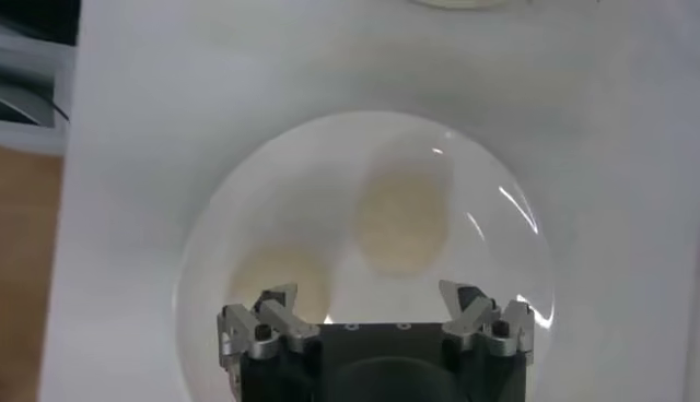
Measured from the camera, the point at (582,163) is three hundred forty-two millimetres away.
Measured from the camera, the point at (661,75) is three hundred fifty-five millimetres away.
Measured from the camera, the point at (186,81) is two hundred eighty-three millimetres away.
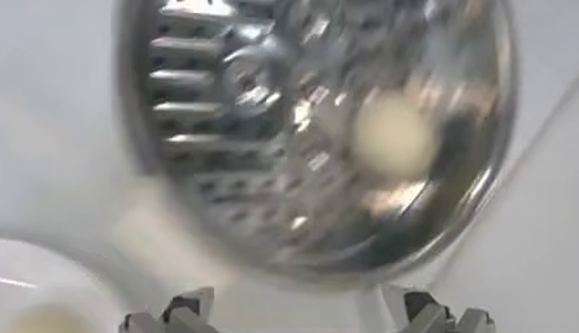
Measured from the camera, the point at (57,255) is four hundred six millimetres away.
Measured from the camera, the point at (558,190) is six hundred six millimetres away.
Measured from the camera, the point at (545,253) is five hundred thirty-one millimetres away.
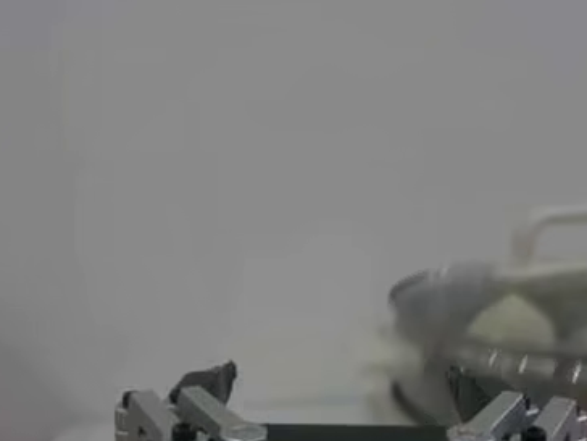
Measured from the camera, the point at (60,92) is seven hundred twelve millimetres away.
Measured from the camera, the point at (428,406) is three hundred fifty-four millimetres away.
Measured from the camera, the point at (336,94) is seven hundred ten millimetres away.
